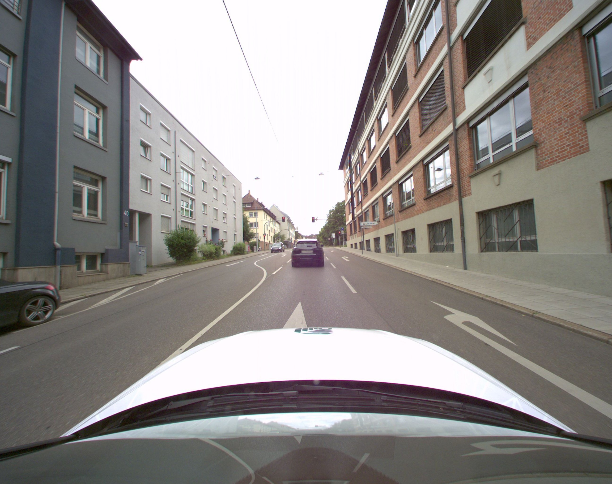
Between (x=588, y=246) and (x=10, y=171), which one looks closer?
(x=588, y=246)

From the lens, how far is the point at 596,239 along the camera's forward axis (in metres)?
5.27

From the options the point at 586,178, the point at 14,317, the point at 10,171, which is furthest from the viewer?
the point at 10,171

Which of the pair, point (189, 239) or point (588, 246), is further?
point (189, 239)

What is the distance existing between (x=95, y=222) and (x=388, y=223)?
19.3 metres

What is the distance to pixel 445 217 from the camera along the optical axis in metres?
11.1

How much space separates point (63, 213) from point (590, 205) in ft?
57.4

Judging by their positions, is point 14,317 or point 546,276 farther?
point 546,276

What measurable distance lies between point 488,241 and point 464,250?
3.71ft

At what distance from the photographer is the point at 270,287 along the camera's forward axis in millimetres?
7616

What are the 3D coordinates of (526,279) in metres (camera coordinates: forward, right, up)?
(7.00, 6.62, -1.17)

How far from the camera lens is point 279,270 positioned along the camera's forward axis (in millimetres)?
12167

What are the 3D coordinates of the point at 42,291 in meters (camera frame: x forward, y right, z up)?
(5.29, -6.19, -1.17)

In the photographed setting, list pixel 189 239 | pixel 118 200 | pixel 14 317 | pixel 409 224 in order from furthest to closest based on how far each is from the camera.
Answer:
pixel 189 239 > pixel 409 224 > pixel 118 200 > pixel 14 317

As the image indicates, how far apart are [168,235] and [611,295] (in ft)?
75.4

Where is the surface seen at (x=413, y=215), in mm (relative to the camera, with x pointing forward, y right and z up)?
(14836, 6671, 1589)

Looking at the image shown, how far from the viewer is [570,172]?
5715 mm

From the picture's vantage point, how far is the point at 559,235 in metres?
6.04

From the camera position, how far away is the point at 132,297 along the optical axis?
7.69m

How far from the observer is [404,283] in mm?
7937

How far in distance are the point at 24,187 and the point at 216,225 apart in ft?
74.8

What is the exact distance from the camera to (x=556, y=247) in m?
6.14

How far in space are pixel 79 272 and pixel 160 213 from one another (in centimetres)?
1023
